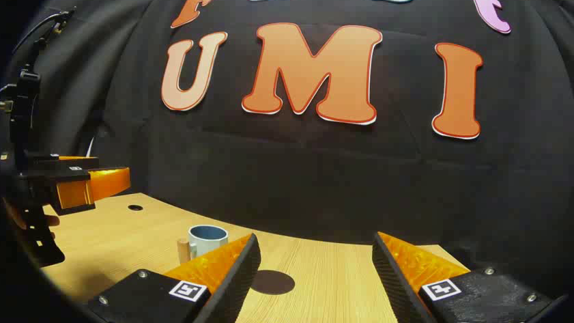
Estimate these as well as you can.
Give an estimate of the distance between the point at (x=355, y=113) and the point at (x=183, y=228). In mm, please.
Roughly 591 mm.
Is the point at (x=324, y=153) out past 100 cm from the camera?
no
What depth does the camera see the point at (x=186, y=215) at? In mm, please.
I'd say 659 mm.
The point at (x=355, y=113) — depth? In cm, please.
That's 48.9 cm.
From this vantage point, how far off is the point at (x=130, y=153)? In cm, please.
That's 73.9 cm.
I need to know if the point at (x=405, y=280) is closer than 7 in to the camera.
yes
